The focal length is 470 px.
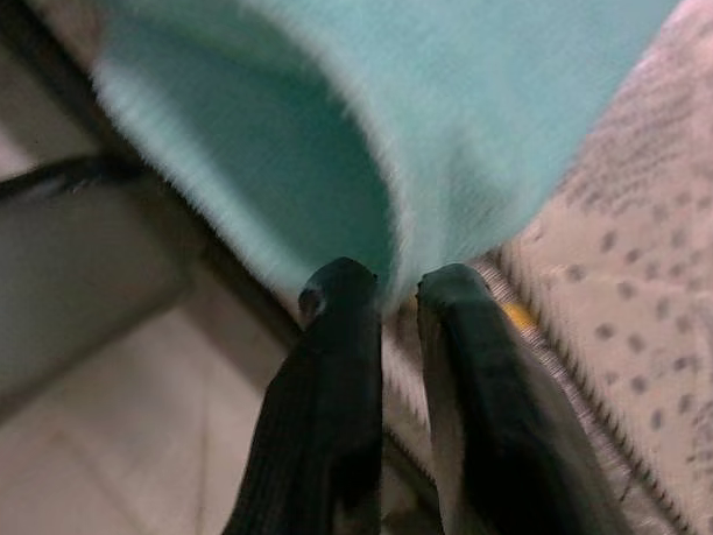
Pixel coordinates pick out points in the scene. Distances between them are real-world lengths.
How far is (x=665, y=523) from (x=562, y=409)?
7.17 inches

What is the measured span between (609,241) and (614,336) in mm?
35

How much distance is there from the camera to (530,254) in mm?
151

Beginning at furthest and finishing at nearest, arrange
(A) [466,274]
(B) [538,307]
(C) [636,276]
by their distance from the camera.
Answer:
(C) [636,276] > (B) [538,307] > (A) [466,274]

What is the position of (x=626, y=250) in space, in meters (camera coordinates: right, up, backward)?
(0.101, 0.007, -0.177)

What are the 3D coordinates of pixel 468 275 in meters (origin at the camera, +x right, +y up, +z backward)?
(0.021, -0.002, -0.090)

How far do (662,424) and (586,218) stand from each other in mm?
90

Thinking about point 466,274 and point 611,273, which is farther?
point 611,273

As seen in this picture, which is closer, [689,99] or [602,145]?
[602,145]

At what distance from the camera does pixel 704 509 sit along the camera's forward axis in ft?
0.64

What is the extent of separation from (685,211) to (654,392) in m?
0.07

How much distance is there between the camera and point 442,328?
0.243 ft

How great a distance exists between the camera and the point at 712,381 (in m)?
0.20

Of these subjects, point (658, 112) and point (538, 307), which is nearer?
point (538, 307)

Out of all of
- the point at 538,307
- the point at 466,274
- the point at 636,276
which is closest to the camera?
the point at 466,274

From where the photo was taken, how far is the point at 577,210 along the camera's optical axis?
16.1cm

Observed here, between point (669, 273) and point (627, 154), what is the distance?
54 millimetres

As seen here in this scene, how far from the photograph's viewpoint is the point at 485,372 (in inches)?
2.46

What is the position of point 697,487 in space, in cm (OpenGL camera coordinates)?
(13.9, -9.0, -19.4)

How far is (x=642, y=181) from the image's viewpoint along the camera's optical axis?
18.0 centimetres

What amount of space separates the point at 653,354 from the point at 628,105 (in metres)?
0.10

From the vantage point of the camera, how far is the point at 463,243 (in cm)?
13.0

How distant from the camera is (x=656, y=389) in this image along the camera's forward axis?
0.606ft
